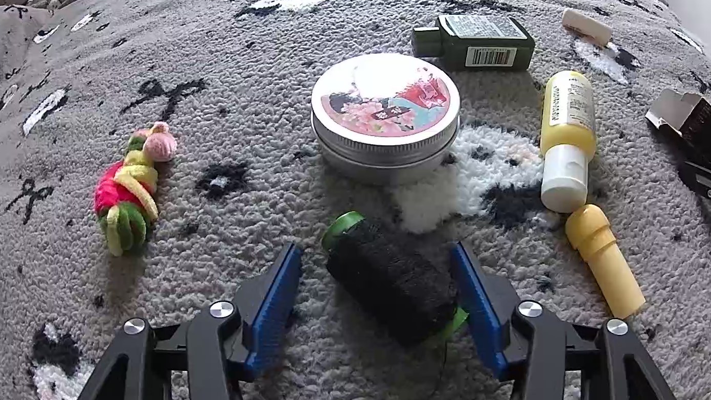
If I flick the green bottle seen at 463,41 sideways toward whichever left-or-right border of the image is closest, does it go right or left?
right
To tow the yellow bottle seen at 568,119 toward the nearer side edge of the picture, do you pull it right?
yes
